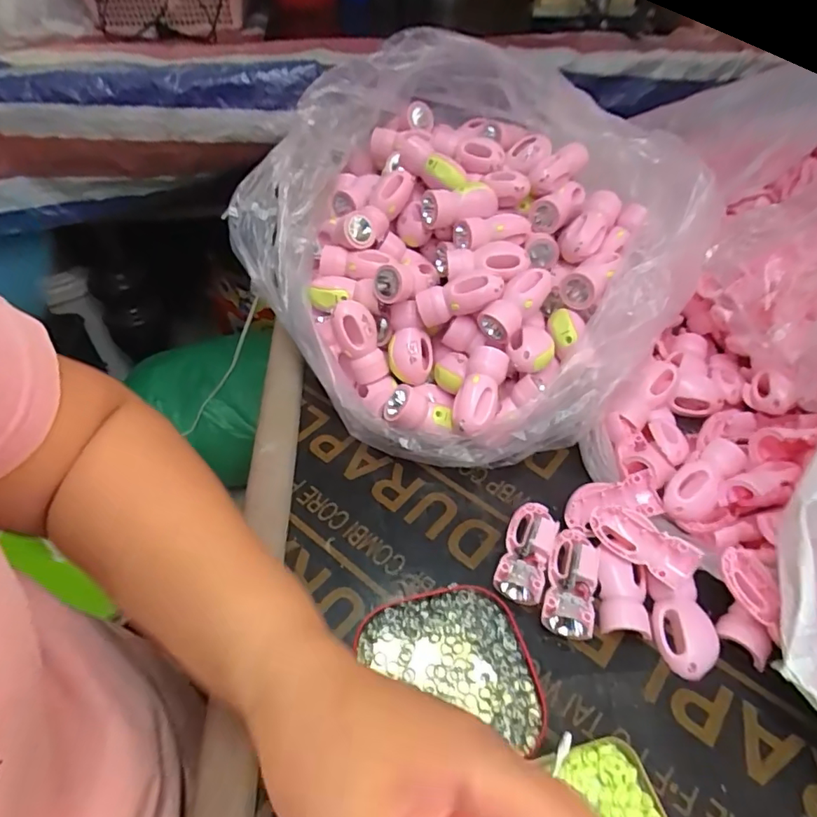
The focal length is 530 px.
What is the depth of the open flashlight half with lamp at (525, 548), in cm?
35.3
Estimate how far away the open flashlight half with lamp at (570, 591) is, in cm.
34.0
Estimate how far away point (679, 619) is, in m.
0.317
